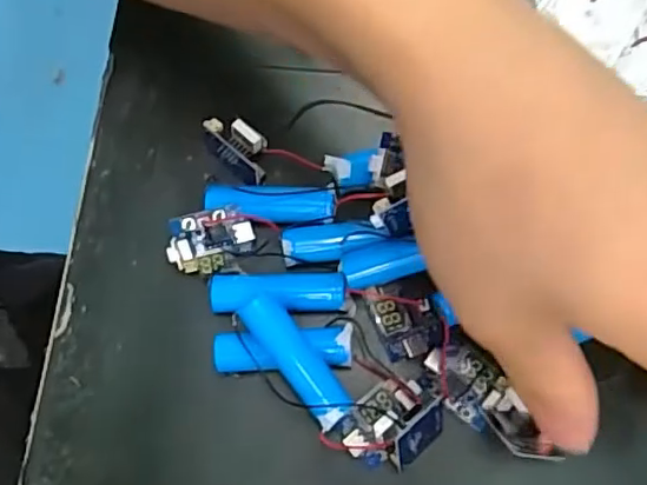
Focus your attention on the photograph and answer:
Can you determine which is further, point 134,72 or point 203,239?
point 134,72

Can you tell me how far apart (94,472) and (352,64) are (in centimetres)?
17.7

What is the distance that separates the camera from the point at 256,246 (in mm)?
265

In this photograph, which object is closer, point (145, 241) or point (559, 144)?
point (559, 144)

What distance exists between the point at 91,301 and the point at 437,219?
159mm

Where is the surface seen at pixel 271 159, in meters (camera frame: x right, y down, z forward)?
(-0.021, -0.034, 0.278)

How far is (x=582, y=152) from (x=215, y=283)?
0.475 ft

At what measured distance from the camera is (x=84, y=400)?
25.7 centimetres

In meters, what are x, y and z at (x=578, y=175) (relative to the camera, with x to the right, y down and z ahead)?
(0.058, -0.015, 0.155)

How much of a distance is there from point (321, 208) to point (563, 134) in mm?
121

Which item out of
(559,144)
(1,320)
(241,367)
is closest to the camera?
(559,144)

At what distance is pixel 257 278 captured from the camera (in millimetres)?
255

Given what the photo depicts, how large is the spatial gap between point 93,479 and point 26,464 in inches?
1.00

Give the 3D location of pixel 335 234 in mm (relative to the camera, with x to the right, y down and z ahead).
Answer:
(4, -3, 259)

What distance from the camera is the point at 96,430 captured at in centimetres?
25.5

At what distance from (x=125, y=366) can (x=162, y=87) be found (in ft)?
0.392

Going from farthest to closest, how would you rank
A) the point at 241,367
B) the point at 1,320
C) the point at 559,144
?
the point at 1,320 → the point at 241,367 → the point at 559,144

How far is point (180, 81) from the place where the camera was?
0.295 metres

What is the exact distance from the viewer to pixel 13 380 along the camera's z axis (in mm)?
319

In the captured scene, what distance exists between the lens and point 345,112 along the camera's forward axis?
0.940ft

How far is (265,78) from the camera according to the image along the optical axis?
0.958 ft

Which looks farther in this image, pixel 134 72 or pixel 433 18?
pixel 134 72

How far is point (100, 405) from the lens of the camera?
0.844ft
